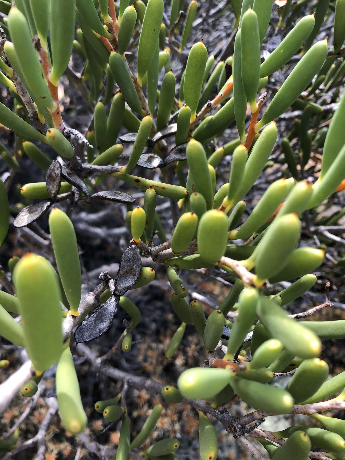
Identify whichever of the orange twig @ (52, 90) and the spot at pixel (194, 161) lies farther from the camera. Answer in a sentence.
Between the orange twig @ (52, 90) and the spot at pixel (194, 161), the greater distance from the camera belongs to the orange twig @ (52, 90).

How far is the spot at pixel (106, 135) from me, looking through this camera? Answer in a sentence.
Along the camera's viewing axis, the spot at pixel (106, 135) is 8.1 in out.

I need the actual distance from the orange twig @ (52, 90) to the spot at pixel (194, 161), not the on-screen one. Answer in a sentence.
The real-world distance between the orange twig @ (52, 90) and the spot at pixel (194, 161) is approximately 3.0 in.

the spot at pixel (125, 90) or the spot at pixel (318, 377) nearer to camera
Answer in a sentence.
When the spot at pixel (125, 90) and the spot at pixel (318, 377) are compared by distance to the camera, the closer is the spot at pixel (318, 377).

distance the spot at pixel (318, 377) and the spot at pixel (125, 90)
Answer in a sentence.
The straight-line distance between the spot at pixel (318, 377) and the spot at pixel (125, 90) is 6.0 in.

